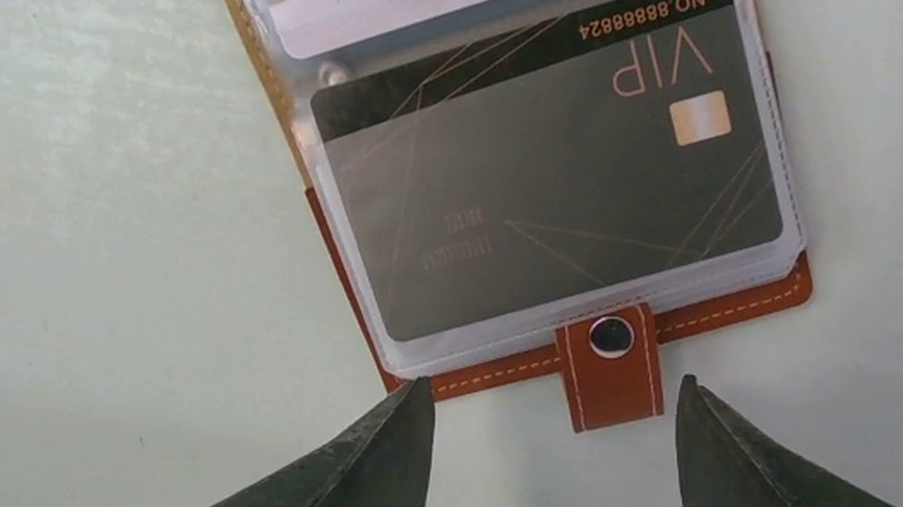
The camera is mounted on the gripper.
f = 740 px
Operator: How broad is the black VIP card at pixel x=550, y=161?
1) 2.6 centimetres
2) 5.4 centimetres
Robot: 2
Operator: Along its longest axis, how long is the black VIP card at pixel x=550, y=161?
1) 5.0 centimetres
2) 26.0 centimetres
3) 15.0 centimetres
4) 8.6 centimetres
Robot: 4
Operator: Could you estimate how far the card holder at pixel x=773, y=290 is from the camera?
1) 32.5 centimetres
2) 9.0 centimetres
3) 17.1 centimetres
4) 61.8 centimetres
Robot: 3
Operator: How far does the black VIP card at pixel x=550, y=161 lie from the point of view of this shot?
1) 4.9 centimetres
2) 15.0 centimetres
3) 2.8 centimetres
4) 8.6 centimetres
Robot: 2
